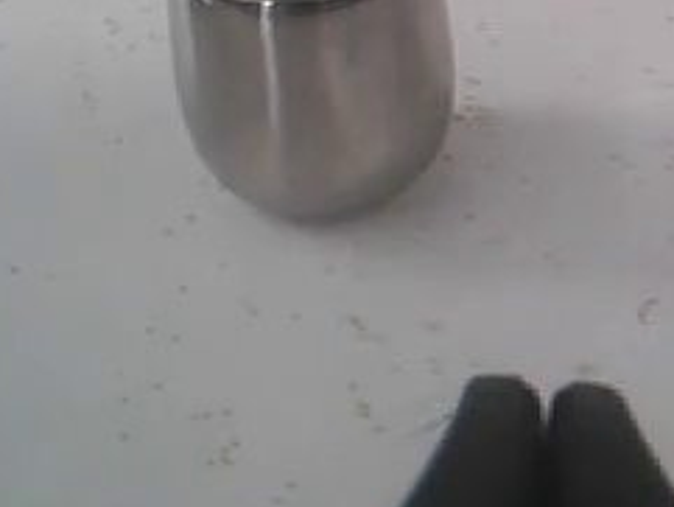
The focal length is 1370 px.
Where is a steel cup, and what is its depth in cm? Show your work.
Location: (311, 51)
Endpoints: (173, 67), (447, 28)
Apparent size = sqrt((447 - 173)^2 + (67 - 28)^2) = 277 px
Physical size: about 7.4 cm
Depth = focal length * physical size / apparent size = 1370 * 7.4 / 277 = 36.6 cm
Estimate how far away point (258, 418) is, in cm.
33.5
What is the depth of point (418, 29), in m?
0.371
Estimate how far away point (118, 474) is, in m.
0.323
